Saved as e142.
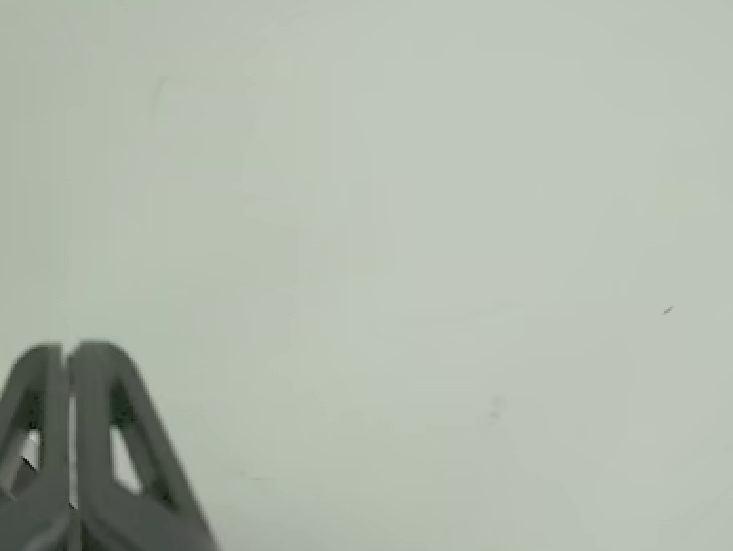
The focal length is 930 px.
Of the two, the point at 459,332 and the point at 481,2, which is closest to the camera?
point at 481,2
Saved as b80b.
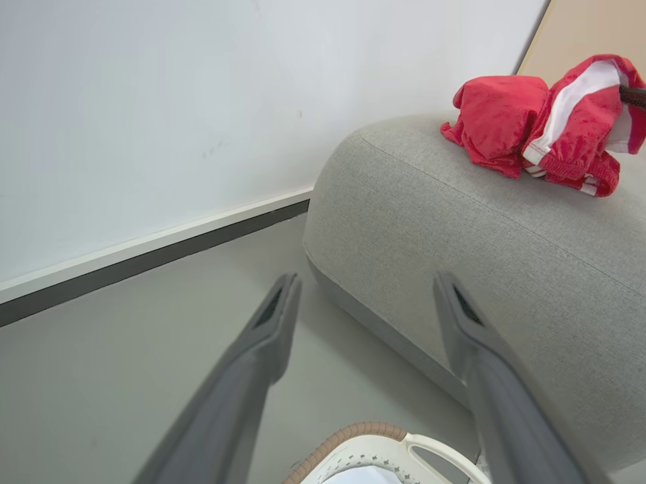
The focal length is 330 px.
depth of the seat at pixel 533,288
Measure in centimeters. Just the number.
33.9
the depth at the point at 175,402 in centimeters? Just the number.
45.3
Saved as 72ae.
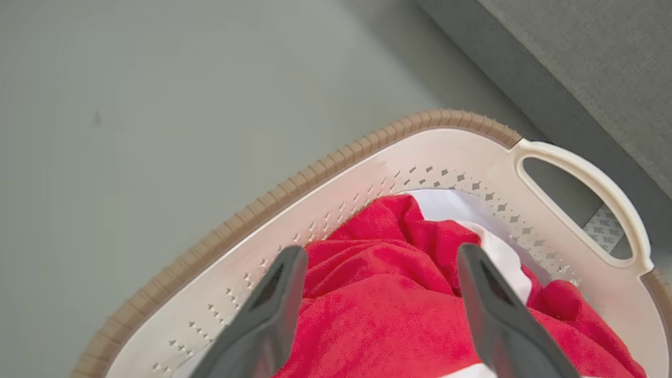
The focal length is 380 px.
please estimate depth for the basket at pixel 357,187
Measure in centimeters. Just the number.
26.2
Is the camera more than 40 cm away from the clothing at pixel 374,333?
no
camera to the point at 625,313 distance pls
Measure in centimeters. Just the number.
21.7
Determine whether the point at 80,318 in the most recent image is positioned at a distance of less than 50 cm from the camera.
yes
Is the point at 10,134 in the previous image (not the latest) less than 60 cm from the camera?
yes
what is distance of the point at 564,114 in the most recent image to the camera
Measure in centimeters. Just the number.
35.1
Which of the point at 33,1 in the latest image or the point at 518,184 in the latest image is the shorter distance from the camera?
point at 518,184 in the latest image
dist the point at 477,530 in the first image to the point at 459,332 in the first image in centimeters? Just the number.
24.1
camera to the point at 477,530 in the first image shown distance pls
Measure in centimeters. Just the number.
99.2
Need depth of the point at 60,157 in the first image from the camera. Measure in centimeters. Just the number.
71.9
